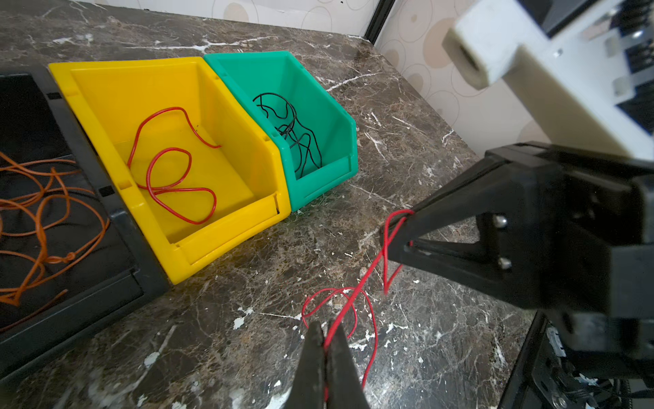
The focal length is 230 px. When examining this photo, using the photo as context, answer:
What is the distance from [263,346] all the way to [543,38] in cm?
25.1

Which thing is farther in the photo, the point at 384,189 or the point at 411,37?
the point at 411,37

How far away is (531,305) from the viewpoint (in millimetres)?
112

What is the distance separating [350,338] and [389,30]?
2.603 feet

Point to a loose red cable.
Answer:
(353, 293)

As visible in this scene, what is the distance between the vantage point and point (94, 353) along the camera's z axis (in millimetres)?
163

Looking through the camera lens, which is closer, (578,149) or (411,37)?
(578,149)

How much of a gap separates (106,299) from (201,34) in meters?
0.42

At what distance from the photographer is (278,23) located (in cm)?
55.8

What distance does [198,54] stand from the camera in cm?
37.1

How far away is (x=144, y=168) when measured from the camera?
24.0 centimetres

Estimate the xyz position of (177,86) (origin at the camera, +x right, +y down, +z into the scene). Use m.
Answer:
(-0.155, -0.117, 0.242)

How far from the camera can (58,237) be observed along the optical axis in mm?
186

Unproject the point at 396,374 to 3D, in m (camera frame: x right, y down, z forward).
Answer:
(0.073, 0.161, 0.231)

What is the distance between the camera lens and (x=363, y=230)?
30.9 cm

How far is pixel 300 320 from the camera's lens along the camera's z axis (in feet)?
0.73

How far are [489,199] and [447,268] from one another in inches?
1.73

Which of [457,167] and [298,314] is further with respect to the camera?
[457,167]
